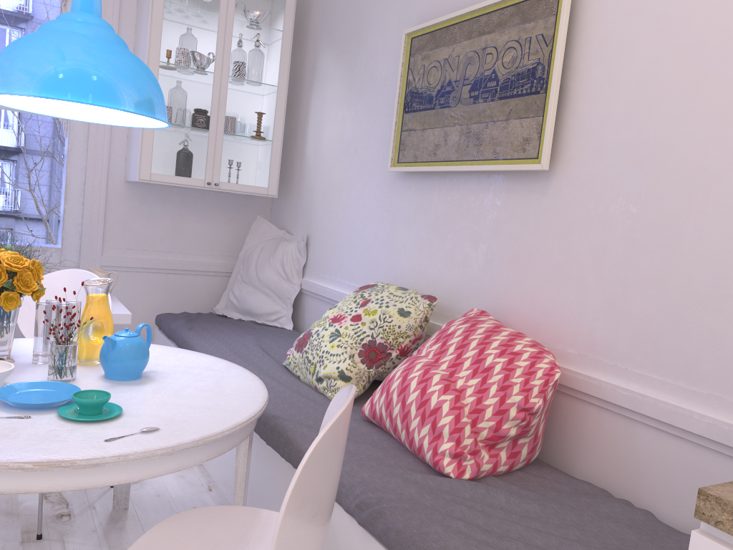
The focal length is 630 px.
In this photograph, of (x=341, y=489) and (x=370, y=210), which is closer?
(x=341, y=489)

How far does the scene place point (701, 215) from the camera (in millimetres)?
1672

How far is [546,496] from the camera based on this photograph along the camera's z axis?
5.66 feet

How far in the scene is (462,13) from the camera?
2483 millimetres

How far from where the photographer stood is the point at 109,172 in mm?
3743

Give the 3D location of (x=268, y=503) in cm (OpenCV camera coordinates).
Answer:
(-34, 78, 218)

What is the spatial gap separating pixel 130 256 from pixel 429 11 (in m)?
2.27

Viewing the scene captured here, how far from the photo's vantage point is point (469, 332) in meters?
2.05

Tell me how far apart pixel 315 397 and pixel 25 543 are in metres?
1.06

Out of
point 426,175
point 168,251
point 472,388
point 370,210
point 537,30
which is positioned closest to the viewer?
point 472,388

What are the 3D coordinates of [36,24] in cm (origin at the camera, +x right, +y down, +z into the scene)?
(-186, -141, 359)

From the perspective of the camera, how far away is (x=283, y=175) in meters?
4.12

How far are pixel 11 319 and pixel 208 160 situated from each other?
1.91 m

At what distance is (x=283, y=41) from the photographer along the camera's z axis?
3.75 m

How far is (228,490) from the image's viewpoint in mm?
2532

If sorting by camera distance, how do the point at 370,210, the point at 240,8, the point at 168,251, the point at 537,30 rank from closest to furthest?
the point at 537,30 < the point at 370,210 < the point at 240,8 < the point at 168,251

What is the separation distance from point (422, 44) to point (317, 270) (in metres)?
1.42

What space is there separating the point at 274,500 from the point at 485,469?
30.1 inches

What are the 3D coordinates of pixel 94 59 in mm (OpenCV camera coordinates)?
(-793, -628, 1848)

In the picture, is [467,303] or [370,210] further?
[370,210]

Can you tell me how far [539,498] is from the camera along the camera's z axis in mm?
1692

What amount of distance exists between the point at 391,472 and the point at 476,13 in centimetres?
171

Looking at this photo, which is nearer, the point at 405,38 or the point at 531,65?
the point at 531,65
